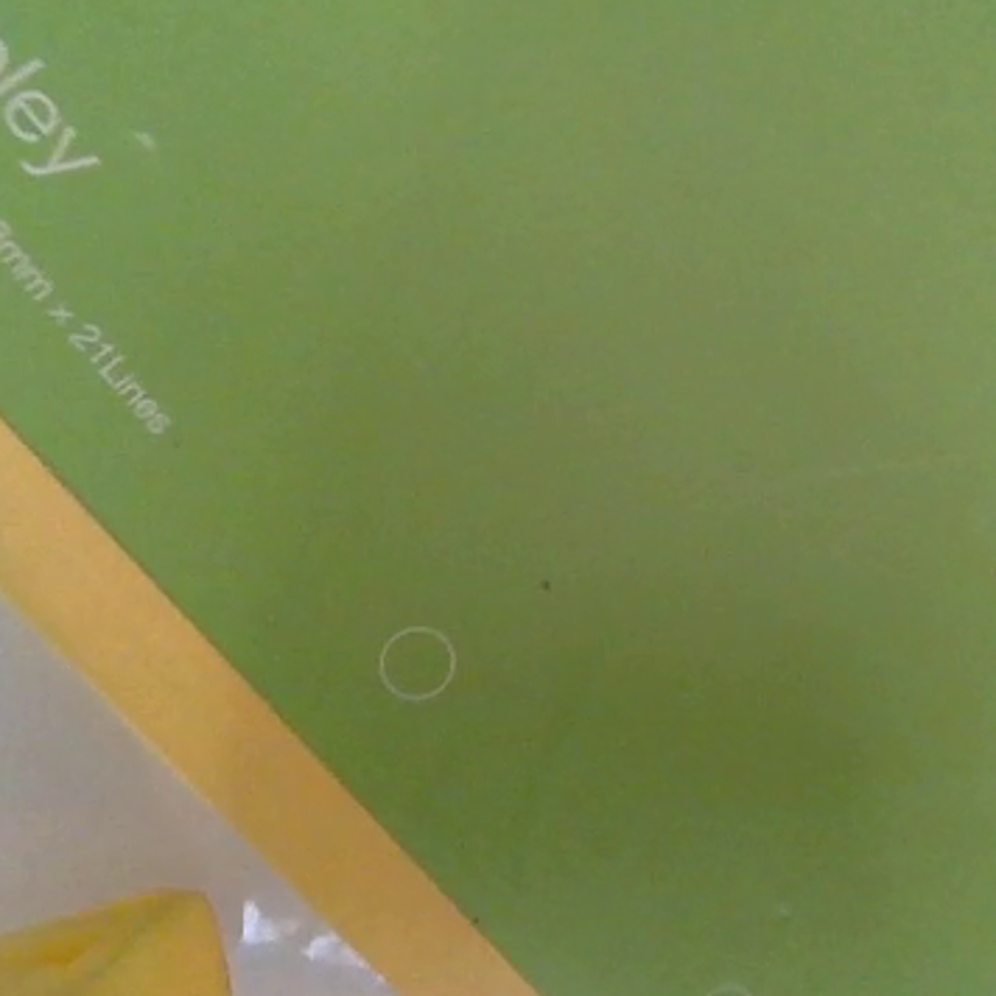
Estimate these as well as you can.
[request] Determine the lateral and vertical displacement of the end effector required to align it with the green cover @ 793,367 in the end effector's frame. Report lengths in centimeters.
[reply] 1.3 centimeters to the right; 4.3 centimeters up
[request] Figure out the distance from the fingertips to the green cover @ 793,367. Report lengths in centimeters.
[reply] 5.2 centimeters
